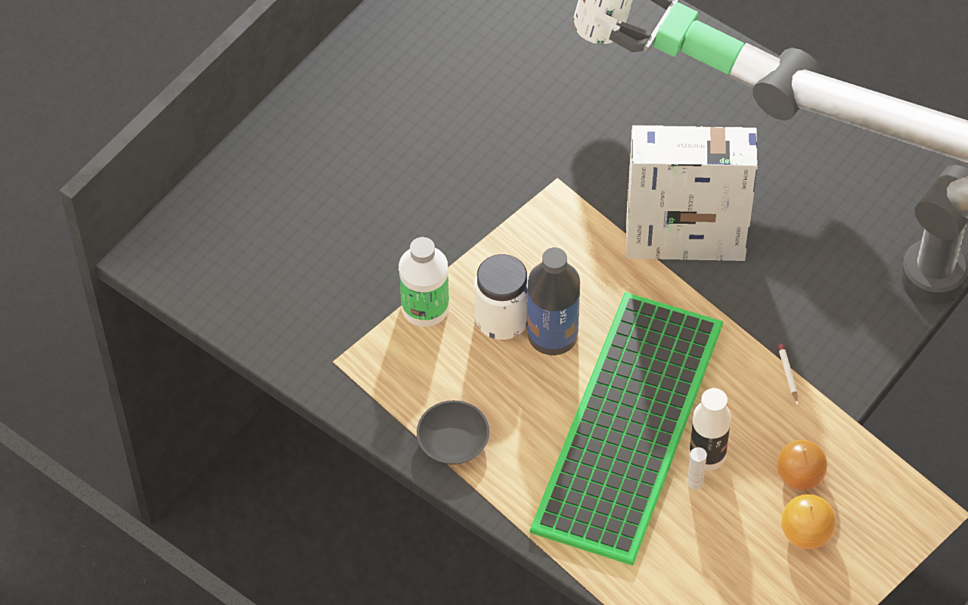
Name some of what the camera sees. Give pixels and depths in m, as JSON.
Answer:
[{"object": "bottle", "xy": [553, 304], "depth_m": 3.195}, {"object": "bowl", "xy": [453, 432], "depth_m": 3.231}]

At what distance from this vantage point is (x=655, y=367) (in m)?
3.263

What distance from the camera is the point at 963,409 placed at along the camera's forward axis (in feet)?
13.259

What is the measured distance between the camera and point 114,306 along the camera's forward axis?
11.413 feet

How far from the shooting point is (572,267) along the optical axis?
3207 mm

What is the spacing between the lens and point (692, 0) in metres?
4.479

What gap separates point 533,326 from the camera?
10.690ft

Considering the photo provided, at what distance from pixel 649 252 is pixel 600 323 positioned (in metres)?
0.117

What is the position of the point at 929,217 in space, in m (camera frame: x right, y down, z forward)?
(0.539, -0.103, 3.200)

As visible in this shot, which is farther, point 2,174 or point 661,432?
point 2,174

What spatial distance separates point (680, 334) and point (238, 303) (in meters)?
0.558

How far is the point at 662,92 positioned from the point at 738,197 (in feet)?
1.032

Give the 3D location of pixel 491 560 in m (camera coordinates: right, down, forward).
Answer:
(0.012, 0.382, 3.909)

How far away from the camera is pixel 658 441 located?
126.24 inches

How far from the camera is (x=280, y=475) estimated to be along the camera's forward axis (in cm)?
399.0

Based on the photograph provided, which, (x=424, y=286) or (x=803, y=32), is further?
(x=803, y=32)

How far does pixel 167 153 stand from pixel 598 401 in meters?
0.642

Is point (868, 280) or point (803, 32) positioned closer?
point (868, 280)
